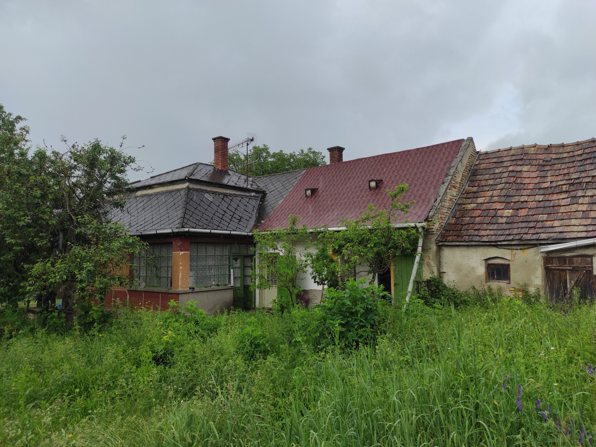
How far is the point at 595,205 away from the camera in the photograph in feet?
28.5

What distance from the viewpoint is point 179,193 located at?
12801 mm

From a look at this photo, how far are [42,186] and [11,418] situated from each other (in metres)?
5.32

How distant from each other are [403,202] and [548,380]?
8002 mm

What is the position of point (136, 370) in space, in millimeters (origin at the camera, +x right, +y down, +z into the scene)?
(-2495, 2258, 5479)

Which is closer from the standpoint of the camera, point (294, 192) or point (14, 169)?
point (14, 169)

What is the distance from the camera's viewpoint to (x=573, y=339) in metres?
3.75

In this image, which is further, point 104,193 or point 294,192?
point 294,192

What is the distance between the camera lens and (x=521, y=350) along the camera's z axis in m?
3.74

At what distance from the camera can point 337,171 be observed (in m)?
14.5

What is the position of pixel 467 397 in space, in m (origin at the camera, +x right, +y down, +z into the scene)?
(1.42, 1.45, 2.97)

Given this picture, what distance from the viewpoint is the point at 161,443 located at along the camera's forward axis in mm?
3339

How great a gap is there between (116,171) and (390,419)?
26.7ft

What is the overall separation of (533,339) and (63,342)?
747cm

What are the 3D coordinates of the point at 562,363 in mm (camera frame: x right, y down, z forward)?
(2572, 1359, 3447)

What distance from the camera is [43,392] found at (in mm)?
4781

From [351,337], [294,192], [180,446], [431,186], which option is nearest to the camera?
[180,446]

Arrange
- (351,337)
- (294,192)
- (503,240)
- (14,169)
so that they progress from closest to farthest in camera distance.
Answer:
(351,337) → (14,169) → (503,240) → (294,192)

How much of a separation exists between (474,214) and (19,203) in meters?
11.5

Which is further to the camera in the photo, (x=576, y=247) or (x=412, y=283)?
(x=412, y=283)

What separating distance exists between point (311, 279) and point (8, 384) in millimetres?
8162

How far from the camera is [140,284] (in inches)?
469

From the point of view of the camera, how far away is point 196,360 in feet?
18.2
